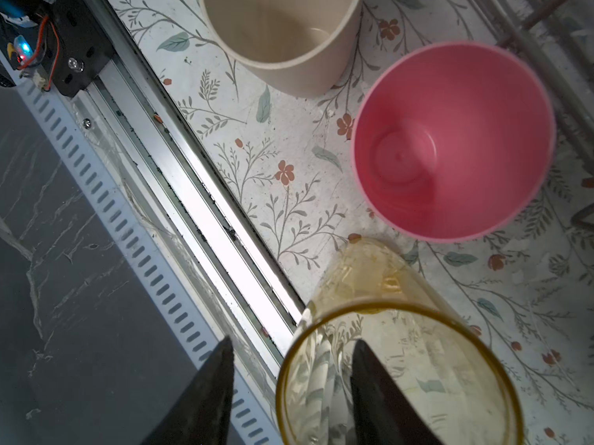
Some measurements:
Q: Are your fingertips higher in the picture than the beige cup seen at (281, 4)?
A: no
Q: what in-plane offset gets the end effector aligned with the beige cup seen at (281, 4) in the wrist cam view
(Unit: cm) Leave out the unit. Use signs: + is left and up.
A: 1.1, 12.2
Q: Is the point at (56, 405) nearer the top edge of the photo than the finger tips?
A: no
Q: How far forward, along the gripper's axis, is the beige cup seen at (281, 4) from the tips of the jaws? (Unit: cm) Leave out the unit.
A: 15.4
